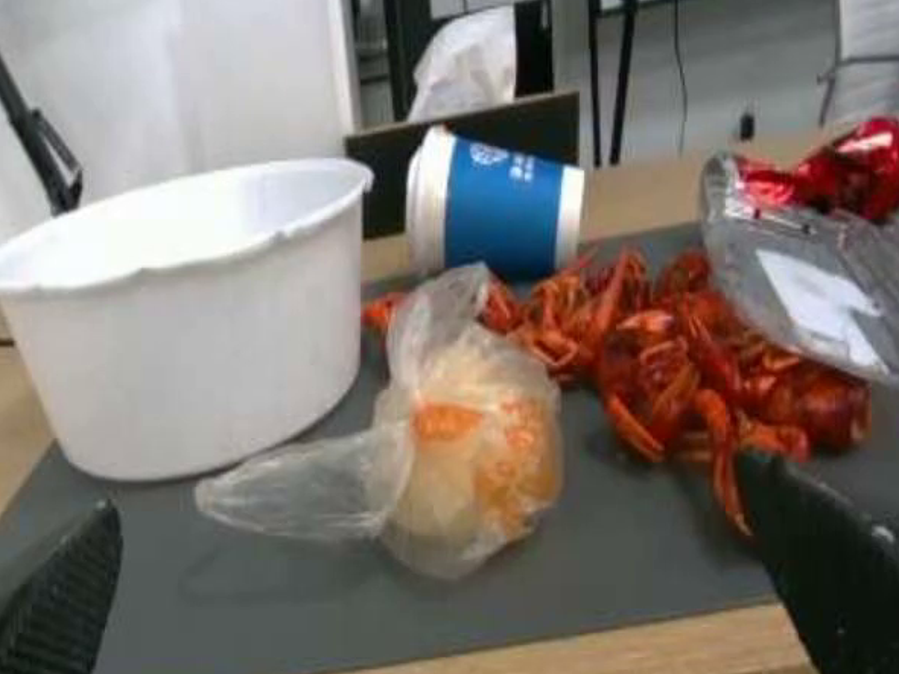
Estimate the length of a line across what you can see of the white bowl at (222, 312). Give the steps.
Real size: about 18.3 cm
Endpoints: (30, 377), (359, 267)
Apparent size = sqrt((359 - 30)^2 + (377 - 267)^2) = 347 px
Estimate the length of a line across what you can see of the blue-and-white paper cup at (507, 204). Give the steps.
Real size: about 12.1 cm
Endpoints: (408, 198), (579, 210)
Apparent size = sqrt((579 - 408)^2 + (210 - 198)^2) = 171 px
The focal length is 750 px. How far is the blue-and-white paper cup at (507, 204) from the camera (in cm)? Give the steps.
Distance from the camera = focal length * real size / apparent size = 750 * 12.1 / 171 = 53.1 cm
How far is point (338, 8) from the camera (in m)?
0.785
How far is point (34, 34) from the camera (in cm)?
79.9
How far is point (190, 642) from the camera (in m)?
0.292
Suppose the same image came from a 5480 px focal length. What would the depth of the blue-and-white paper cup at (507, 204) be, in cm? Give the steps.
Distance from the camera = focal length * real size / apparent size = 5480 * 12.1 / 171 = 387.8 cm
